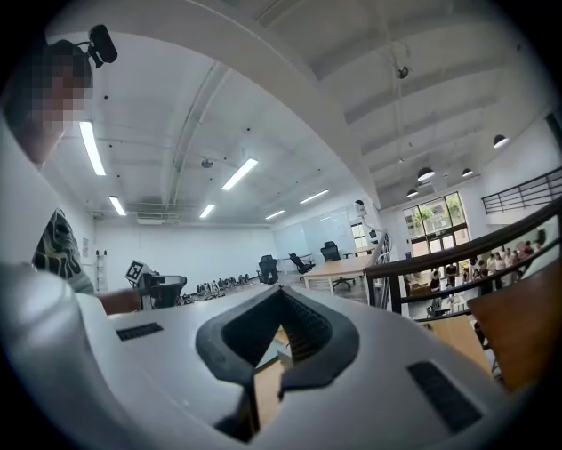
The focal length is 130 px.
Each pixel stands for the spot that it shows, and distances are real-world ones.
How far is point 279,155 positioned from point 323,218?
3.25 metres

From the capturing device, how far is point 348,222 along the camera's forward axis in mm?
4942

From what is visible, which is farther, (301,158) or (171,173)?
(301,158)

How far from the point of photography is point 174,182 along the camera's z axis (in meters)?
3.07

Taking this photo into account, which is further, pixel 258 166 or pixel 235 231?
pixel 235 231

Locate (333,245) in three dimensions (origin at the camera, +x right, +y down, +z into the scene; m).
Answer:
(1.390, 0.540, 3.436)

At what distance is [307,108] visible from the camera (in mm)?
768

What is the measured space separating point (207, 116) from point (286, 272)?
6.30m

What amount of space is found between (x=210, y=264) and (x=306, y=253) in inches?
162.40

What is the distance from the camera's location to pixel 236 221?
6.23m

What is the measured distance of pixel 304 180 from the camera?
5121 mm

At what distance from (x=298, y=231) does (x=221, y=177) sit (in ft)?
12.84

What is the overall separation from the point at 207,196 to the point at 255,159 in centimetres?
341.7

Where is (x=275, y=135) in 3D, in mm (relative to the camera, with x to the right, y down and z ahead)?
(-135, -2005, 2677)

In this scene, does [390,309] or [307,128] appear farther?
[307,128]

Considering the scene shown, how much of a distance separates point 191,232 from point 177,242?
2.311 ft

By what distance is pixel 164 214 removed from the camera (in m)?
3.92

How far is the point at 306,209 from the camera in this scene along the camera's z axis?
6.03 metres

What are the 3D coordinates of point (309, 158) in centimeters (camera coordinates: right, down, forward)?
(87.7, -201.9, 378.5)

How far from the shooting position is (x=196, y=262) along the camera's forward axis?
15.730 feet

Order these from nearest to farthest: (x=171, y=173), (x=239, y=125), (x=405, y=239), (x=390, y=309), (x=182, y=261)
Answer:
(x=390, y=309) → (x=239, y=125) → (x=171, y=173) → (x=182, y=261) → (x=405, y=239)

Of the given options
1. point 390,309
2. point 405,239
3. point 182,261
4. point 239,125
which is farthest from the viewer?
point 405,239

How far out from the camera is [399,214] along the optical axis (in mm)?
5511
